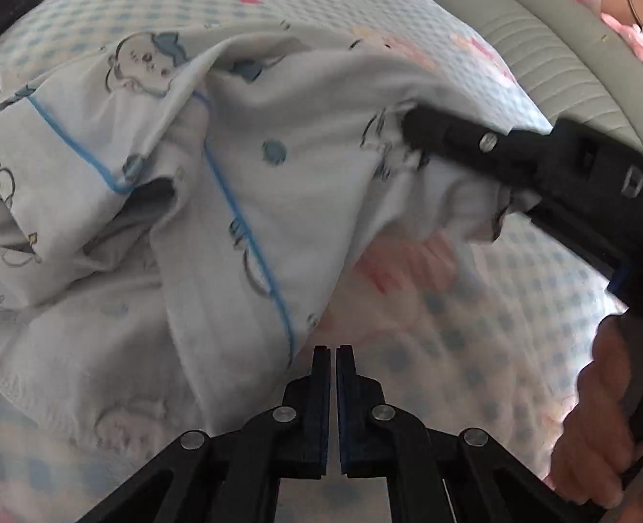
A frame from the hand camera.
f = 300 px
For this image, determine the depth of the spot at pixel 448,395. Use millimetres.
Around 164 millimetres.
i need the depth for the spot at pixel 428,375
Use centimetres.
Maybe 16.6 centimetres.
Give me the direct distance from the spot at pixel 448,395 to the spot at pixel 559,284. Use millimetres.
approx 229 millimetres
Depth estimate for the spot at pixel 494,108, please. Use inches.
Maybe 16.5 inches.
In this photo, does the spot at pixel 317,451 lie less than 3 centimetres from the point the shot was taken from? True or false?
false
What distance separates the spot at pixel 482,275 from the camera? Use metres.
The depth is 0.237 metres.
